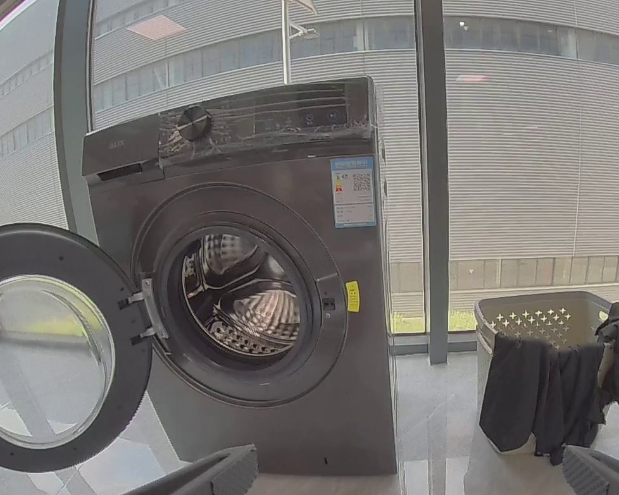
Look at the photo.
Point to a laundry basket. (538, 305)
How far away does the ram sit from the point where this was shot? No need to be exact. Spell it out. Ram not visible
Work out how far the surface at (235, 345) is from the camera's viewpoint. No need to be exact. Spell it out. Seven hundred forty-seven millimetres
